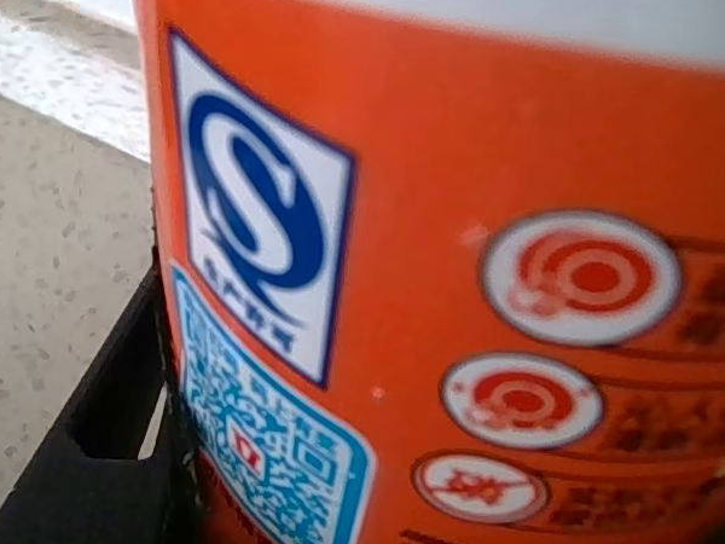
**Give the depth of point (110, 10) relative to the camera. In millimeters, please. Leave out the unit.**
225

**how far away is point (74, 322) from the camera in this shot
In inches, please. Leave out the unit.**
8.7

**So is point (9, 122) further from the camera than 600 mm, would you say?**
no

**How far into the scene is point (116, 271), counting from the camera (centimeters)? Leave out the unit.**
23.0

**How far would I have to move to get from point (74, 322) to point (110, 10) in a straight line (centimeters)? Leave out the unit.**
9.1

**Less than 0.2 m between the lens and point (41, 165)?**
no

